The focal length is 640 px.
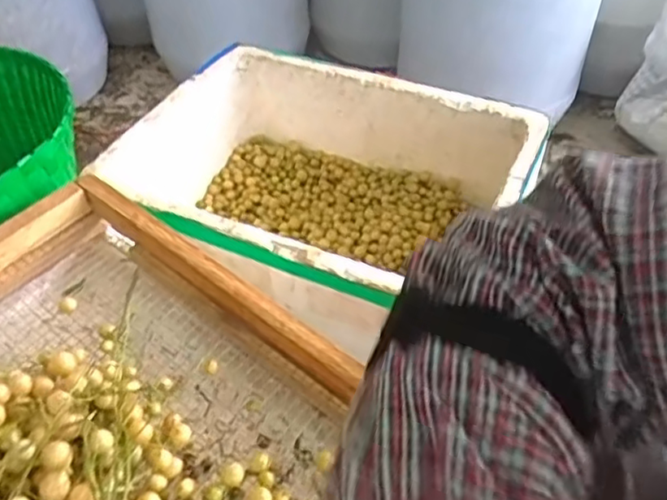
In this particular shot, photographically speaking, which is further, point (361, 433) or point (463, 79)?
point (463, 79)

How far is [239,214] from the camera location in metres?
0.993

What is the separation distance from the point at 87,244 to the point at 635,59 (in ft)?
3.820

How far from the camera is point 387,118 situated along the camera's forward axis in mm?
921

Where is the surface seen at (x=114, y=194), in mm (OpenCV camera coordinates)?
(-213, -54, 617)

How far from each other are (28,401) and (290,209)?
586 millimetres

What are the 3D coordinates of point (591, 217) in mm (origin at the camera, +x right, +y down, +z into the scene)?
(90, -11, 223)

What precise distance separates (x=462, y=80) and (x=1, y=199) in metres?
1.058

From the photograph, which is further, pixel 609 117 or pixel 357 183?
pixel 609 117

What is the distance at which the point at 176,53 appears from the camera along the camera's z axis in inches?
56.78

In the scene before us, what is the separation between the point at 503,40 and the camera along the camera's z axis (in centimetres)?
121.8

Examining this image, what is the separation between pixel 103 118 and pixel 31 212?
89.9 centimetres

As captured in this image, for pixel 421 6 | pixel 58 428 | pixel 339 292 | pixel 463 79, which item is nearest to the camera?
pixel 58 428

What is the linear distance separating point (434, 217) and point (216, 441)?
1.668ft

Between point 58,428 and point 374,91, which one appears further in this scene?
point 374,91

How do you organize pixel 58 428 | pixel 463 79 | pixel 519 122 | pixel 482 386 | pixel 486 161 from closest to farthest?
pixel 482 386 → pixel 58 428 → pixel 519 122 → pixel 486 161 → pixel 463 79

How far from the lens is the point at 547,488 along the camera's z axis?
0.184 meters

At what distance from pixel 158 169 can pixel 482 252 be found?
71.9 centimetres

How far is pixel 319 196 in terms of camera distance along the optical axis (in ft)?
3.291

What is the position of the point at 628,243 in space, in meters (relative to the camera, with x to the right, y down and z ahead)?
(0.096, -0.002, 0.208)

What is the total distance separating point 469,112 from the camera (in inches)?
33.95

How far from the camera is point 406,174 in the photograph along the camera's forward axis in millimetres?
973

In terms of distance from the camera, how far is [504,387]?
7.86 inches
